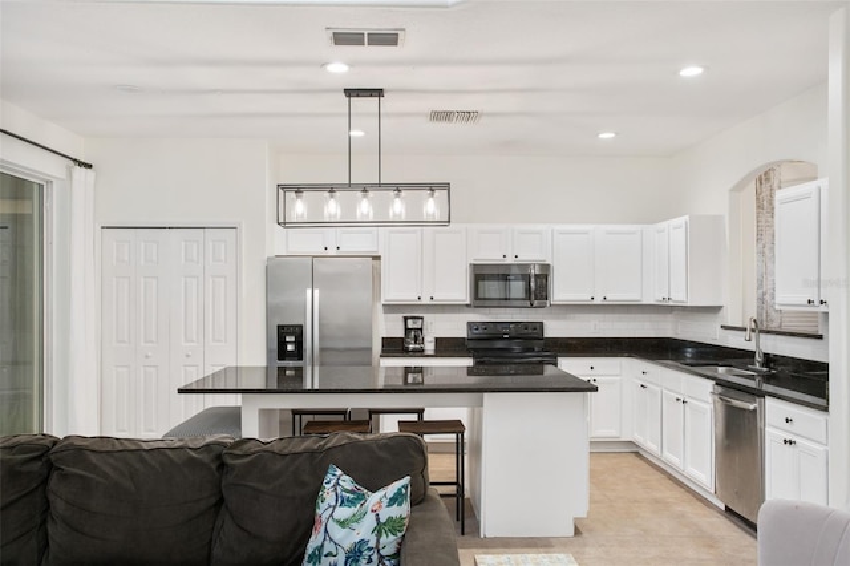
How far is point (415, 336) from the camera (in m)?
5.949
